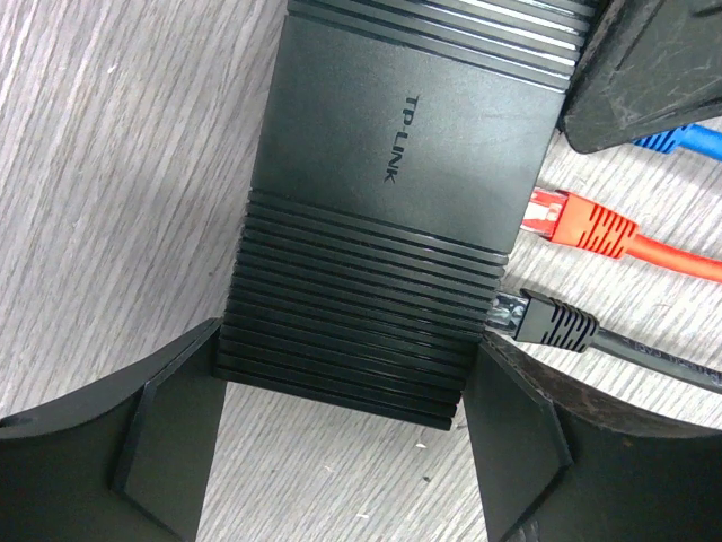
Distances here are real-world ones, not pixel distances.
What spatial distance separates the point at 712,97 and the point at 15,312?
0.19 meters

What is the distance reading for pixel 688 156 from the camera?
140 millimetres

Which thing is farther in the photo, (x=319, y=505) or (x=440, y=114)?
(x=319, y=505)

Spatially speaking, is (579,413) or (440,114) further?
(440,114)

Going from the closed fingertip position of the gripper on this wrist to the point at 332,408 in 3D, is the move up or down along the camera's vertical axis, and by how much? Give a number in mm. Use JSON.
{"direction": "down", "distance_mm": 26}

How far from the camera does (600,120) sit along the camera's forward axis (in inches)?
4.47

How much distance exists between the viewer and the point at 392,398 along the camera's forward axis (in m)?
0.13

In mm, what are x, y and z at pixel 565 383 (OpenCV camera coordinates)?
(40, 22, 96)

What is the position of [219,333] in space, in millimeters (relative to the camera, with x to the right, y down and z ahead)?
(-36, 16, 122)

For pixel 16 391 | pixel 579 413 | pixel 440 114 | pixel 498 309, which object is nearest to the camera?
pixel 579 413

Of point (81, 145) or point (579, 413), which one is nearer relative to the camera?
point (579, 413)

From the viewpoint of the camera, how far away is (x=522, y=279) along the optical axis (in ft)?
0.49

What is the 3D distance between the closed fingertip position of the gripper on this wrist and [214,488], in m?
0.07

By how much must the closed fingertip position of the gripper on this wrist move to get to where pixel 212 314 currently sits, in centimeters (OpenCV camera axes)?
(-3.9, -0.5, 0.1)

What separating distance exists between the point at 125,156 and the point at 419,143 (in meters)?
0.08

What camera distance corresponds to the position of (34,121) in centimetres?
13.3

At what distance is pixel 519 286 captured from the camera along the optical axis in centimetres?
15.0

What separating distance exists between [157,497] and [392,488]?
9.7 cm

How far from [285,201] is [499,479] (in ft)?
0.26

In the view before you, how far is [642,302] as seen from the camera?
0.15m

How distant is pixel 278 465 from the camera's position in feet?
0.54

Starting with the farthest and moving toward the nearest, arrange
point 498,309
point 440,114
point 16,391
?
point 16,391
point 498,309
point 440,114

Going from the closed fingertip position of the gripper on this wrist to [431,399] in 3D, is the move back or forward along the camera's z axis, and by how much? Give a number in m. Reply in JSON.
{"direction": "back", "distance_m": 0.020}

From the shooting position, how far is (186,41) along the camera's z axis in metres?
0.13

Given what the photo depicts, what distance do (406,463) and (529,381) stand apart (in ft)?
0.28

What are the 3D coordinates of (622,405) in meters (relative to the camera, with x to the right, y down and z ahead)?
(0.045, 0.023, 0.084)

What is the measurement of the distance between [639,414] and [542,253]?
7.4 cm
